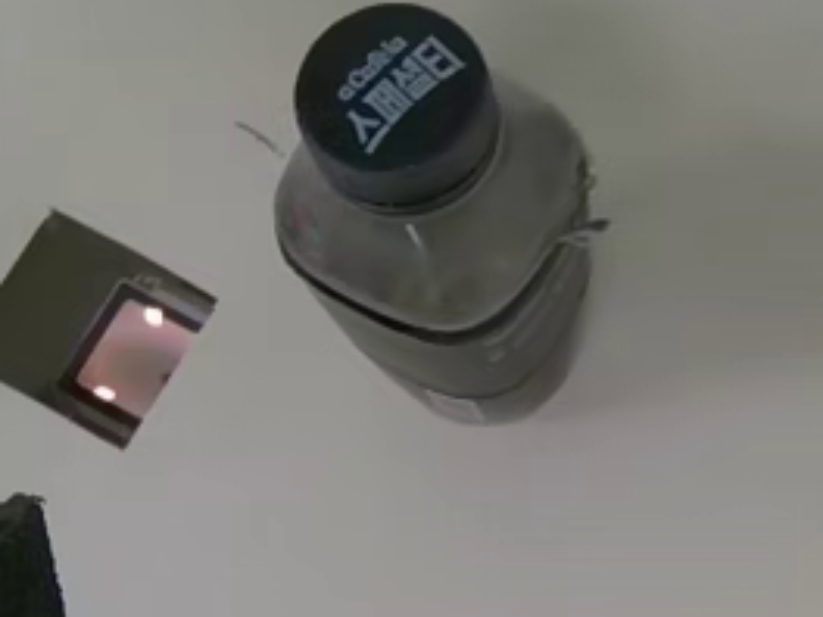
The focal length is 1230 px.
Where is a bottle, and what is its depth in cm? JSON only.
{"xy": [431, 194], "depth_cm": 25.0}
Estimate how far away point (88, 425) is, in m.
0.403
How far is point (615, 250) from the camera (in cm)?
40.8
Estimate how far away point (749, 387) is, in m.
0.395
